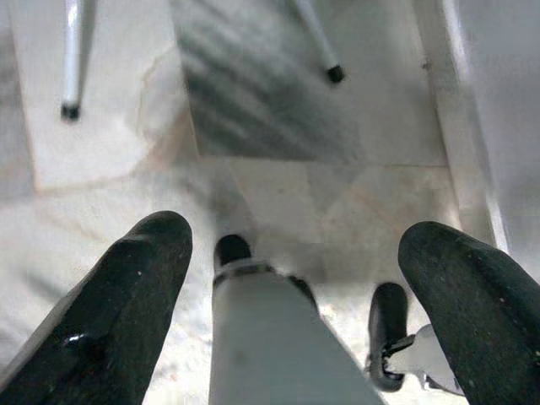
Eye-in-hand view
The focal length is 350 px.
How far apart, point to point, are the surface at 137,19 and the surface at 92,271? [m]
~0.705 m
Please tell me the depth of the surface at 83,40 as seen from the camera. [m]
~0.618 m
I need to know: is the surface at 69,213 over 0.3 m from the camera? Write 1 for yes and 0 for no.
1
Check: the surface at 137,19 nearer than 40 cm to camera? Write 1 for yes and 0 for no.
0
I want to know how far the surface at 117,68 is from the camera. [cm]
~62.3 cm
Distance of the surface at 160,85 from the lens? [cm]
~63.1 cm
